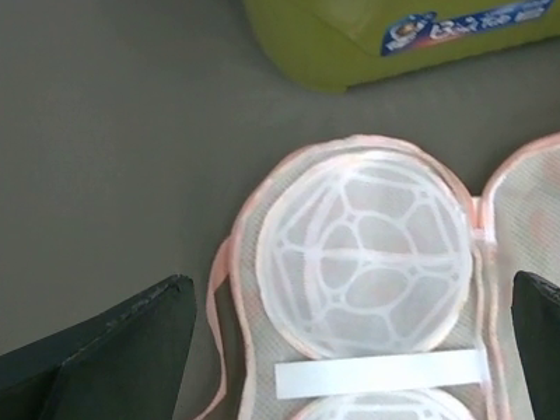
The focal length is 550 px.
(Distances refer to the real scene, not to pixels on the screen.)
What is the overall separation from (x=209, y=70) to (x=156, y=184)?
0.099 metres

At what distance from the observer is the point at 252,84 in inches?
17.00

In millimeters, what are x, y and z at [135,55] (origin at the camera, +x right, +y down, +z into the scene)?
(-113, -122, 447)

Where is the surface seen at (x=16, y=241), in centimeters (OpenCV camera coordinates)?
(-18.6, 2.3, 41.2)

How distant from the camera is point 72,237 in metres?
0.410

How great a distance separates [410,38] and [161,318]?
0.278 m

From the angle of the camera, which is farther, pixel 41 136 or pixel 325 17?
pixel 41 136

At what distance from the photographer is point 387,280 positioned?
0.370 metres

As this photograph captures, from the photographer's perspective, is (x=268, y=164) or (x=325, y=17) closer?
(x=325, y=17)

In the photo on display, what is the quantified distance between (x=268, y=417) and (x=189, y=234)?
0.456 ft

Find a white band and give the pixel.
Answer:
(378,373)

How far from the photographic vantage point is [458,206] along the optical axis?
0.370m

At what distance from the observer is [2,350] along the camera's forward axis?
39.2 centimetres

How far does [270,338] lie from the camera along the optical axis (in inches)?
14.21

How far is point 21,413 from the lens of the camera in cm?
7.8

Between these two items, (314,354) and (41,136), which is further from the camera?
(41,136)

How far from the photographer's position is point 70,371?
0.296 ft

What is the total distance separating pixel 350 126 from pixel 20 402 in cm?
36.1
